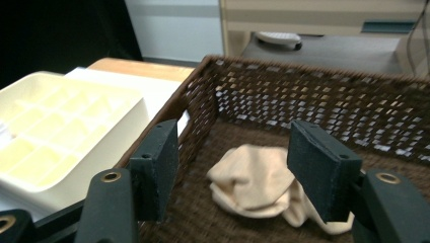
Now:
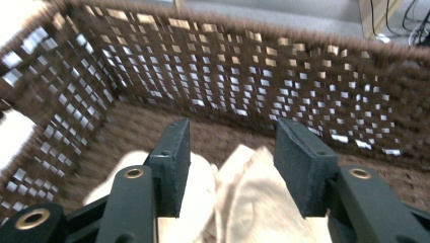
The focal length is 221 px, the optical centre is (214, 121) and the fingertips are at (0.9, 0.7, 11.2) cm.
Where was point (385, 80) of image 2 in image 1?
[406, 97]
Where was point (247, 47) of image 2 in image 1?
[313, 80]
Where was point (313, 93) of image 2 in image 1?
[357, 110]
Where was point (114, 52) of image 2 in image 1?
[224, 87]
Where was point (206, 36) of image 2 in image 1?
[288, 75]
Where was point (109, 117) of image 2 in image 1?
[211, 131]
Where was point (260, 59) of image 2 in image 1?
[320, 88]
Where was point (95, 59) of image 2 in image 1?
[213, 91]
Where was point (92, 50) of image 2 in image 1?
[213, 85]
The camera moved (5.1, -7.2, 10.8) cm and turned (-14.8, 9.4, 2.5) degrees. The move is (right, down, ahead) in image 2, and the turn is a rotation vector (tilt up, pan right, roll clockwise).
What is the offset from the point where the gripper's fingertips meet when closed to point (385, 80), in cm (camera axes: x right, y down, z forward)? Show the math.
In image 1: (406, 97)
Lens distortion: small
With the camera's turn undone = (406, 97) rotated by (14.8, -9.4, -2.5) degrees = (357, 35)
Disparity in y = 35 - 80 = -45 px
Pixels from centre = 35 - 121 = -86 px
Depth = (focal length · move down - pixels from centre · move ahead) / disparity = (221 · (-7.2) - (-86) · 10.8) / (-45) = (-1591.2 - (-928.8)) / (-45) = -662.4 / (-45) = 14.7 cm
Right of the camera = (x - centre x) · depth / focal length = (385 - 214) · 14.7 / 221 = 11.4 cm
Down from the camera = (y - centre y) · depth / focal length = (80 - 121) · 14.7 / 221 = -2.7 cm
Offset = (right, down, depth) - fingertips = (11.4, -2.7, 14.7) - (0.9, 0.7, 11.2) = (10.5, -3.4, 3.5) cm
Between the fingers? no
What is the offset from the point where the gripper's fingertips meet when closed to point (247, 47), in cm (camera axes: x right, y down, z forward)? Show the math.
In image 1: (313, 80)
Lens distortion: small
With the camera's turn undone = (313, 80) rotated by (14.8, -9.4, -2.5) degrees = (275, 17)
Disparity in y = 17 - 47 = -30 px
Pixels from centre = 17 - 121 = -104 px
Depth = (focal length · move down - pixels from centre · move ahead) / disparity = (221 · (-7.2) - (-104) · 10.8) / (-30) = (-1591.2 - (-1123.2)) / (-30) = -468 / (-30) = 15.6 cm
Right of the camera = (x - centre x) · depth / focal length = (247 - 214) · 15.6 / 221 = 2.3 cm
Down from the camera = (y - centre y) · depth / focal length = (47 - 121) · 15.6 / 221 = -5.2 cm
Offset = (right, down, depth) - fingertips = (2.3, -5.2, 15.6) - (0.9, 0.7, 11.2) = (1.4, -5.9, 4.4) cm
Between the fingers? no
